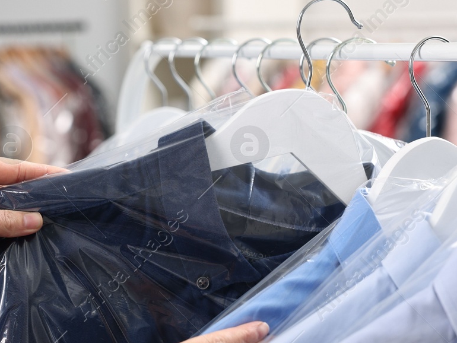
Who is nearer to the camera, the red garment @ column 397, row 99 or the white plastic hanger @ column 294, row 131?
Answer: the white plastic hanger
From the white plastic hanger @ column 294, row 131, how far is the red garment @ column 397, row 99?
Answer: 938 millimeters
